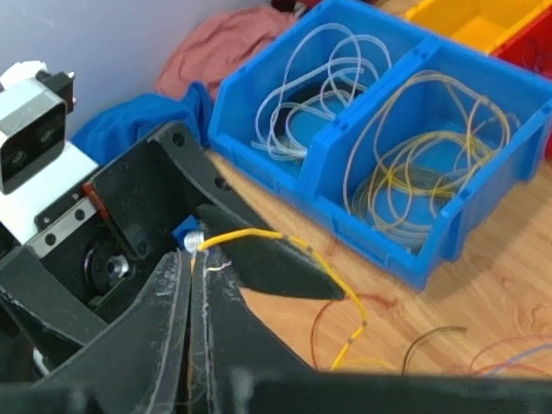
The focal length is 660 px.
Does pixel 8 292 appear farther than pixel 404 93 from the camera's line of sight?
No

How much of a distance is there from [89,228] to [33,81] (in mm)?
77

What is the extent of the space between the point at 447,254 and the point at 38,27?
53.8 cm

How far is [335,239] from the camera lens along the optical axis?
0.754 m

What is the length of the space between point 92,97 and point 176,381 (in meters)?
0.858

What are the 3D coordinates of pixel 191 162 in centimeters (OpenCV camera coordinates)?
(-4.4, -2.3, 34.3)

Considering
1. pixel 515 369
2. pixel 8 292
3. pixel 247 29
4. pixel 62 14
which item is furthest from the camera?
pixel 247 29

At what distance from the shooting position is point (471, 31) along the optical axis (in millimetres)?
925

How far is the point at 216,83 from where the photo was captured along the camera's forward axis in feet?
2.875

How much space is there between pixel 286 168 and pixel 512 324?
11.83 inches

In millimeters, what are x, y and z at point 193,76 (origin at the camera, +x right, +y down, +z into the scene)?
(-114, -179, 897)

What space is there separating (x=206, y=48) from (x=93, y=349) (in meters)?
0.867

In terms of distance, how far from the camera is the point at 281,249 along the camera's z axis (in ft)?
1.088

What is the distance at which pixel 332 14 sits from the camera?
0.832 metres

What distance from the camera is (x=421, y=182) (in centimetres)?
77.5

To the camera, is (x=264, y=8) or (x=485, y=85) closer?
(x=485, y=85)

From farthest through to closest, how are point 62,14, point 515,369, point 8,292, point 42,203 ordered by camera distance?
point 62,14, point 515,369, point 42,203, point 8,292

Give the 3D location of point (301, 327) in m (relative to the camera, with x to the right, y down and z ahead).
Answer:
(0.024, 0.123, 0.696)

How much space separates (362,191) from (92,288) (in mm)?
495

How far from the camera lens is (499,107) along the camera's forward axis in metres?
0.754

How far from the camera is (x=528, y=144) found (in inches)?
27.86

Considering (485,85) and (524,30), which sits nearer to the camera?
(485,85)

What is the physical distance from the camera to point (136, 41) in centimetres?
88.4
